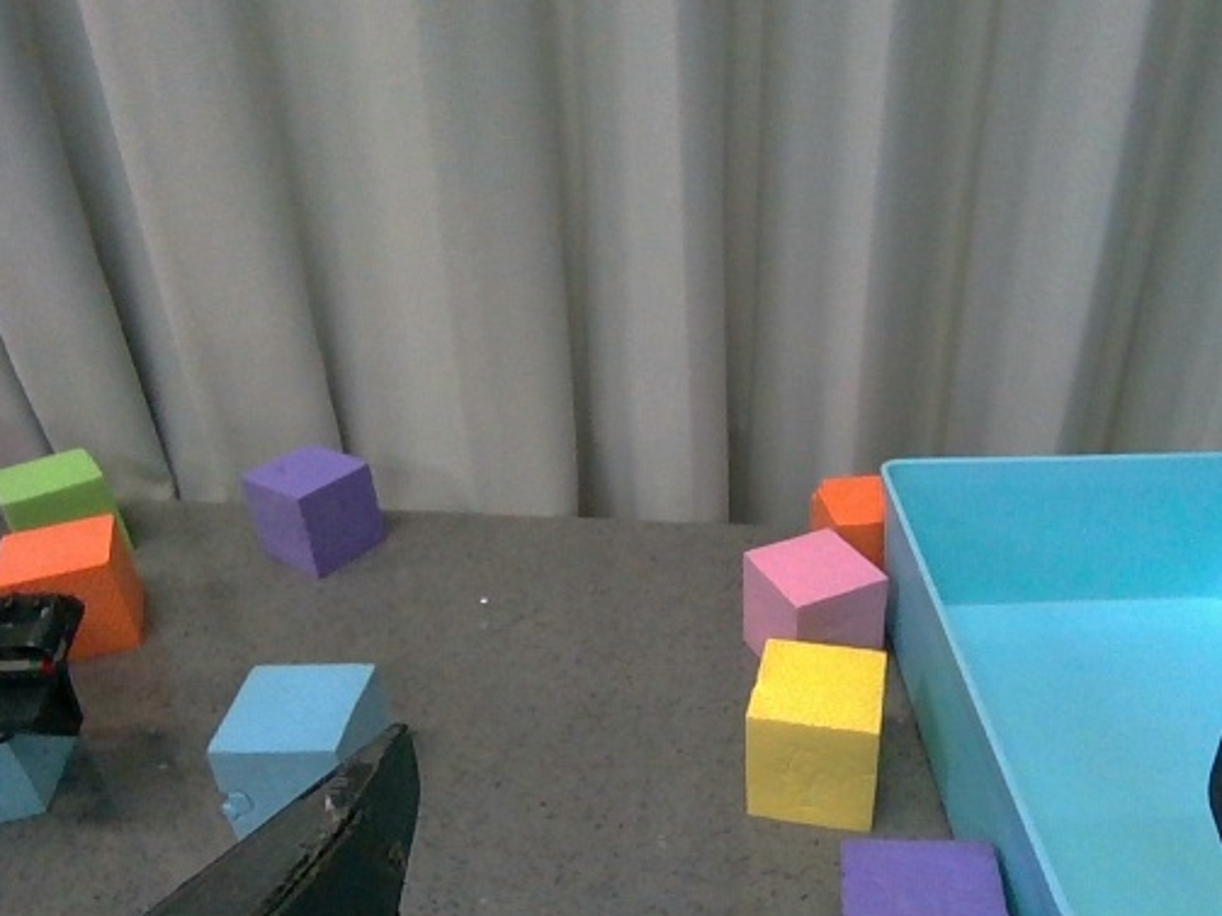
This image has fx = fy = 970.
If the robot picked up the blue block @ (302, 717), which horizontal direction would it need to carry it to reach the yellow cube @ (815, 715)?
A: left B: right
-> B
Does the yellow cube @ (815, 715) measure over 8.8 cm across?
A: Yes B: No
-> B
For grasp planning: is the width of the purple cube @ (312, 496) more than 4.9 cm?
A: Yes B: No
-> A
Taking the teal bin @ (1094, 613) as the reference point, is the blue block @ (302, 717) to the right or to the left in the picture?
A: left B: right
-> A
